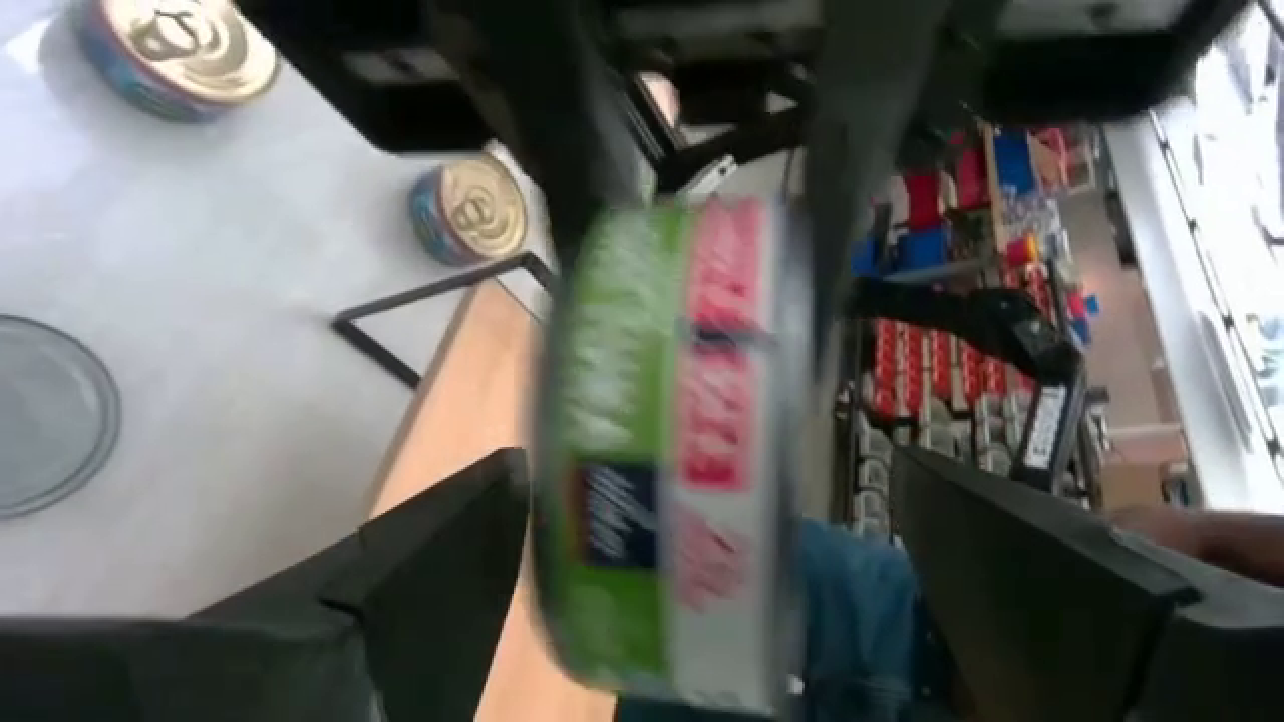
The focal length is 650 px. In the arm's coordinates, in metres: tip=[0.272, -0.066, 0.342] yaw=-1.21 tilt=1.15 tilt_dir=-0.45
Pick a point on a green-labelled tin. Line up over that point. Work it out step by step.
Green-labelled tin: pixel (683, 422)
Going straight down, the gripper lands at: (1, 549)
Offset right in the picture ≈ -0.029 m (measured parallel to the ground, though from here the point appears right of the landing spot)
Offset up in the picture ≈ 0.002 m
Picture right, in the arm's axes = (cos(yaw), sin(yaw)) = (cos(-1.21), sin(-1.21)) = (0.353, -0.936)
Picture up, in the arm's axes = (-sin(yaw), cos(yaw)) = (0.936, 0.353)
Move = offset right · picture right + offset up · picture up = -0.029 · (0.353, -0.936) + 0.002 · (0.936, 0.353) = (-0.008, 0.028) m
Target = tip + move = (0.272, -0.066) + (-0.008, 0.028) = (0.264, -0.038) m
Length of the move = √((-0.008)² + 0.028²) = 0.029 m
Lined up to begin with (within 0.02 m)? 0.029 ≥ 0.02, so no
